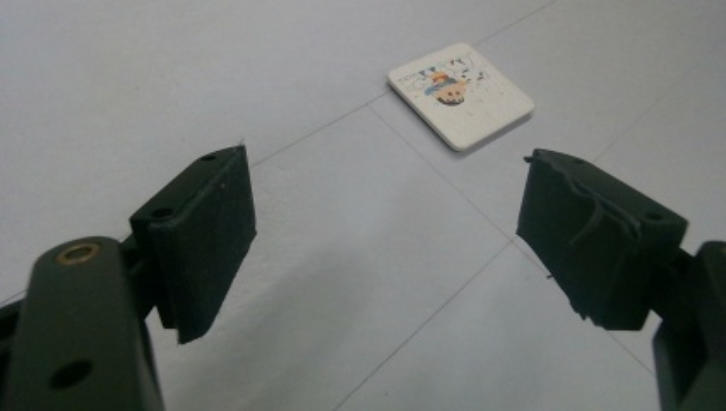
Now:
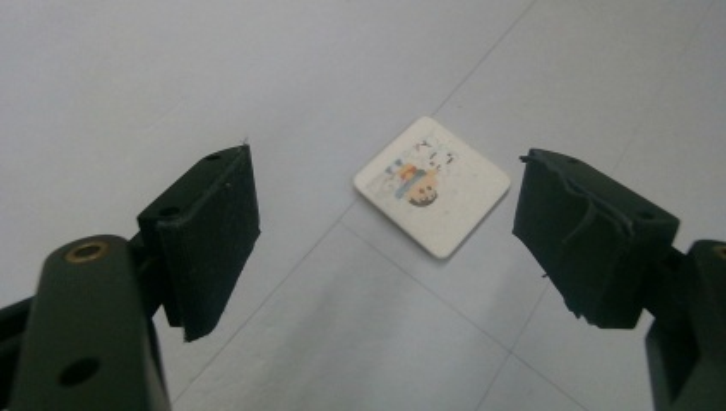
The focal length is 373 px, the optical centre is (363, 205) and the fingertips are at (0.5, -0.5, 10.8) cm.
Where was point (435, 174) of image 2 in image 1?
[465, 84]
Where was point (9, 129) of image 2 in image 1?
out of view
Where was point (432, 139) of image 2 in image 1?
[466, 59]
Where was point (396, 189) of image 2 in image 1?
[426, 87]
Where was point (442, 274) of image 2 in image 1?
[457, 165]
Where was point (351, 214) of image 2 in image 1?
[379, 102]
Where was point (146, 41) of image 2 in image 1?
out of view
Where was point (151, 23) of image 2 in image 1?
out of view
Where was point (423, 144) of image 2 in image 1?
[458, 61]
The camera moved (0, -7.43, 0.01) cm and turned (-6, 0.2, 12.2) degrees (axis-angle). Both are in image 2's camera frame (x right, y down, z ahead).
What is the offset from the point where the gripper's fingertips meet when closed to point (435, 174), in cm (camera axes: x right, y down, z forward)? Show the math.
Same point in image 1: (465, 84)
Lens distortion: small
With the camera's turn undone = (465, 84) rotated by (6, -0.2, -12.2) degrees = (435, 20)
Parallax in y = 20 − 174 = -154 px
Pixels from centre = 20 − 205 = -185 px
Depth = (focal length × move down − pixels from centre × move ahead) / parallax = (373 × (-7.43) − (-185) × 0.01) / (-154) = (-2771.39 − (-1.85)) / (-154) = -2769.54 / (-154) = 18.0 cm
Right of the camera = (x − centre x) × depth / focal length = (435 − 363) × 18.0 / 373 = 3.5 cm
Down from the camera = (y − centre y) × depth / focal length = (174 − 205) × 18.0 / 373 = -1.5 cm
From the fingertips = (right, down, depth) − fingertips = (3.5, -1.5, 18.0) − (0.5, -0.5, 10.8) = (3.0, -1.0, 7.2) cm
Between the fingers? no
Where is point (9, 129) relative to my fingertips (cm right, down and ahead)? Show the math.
Same point in image 1: out of view, so can't triangulate
Depth ≈ 19.6 cm
Right of the camera ≈ -18.8 cm
Down from the camera ≈ -4.1 cm
From the fingertips = (right, down, depth) − fingertips = (-18.8, -4.1, 19.6) − (0.5, -0.5, 10.8) = (-19.3, -3.6, 8.8) cm
Between the fingers? no
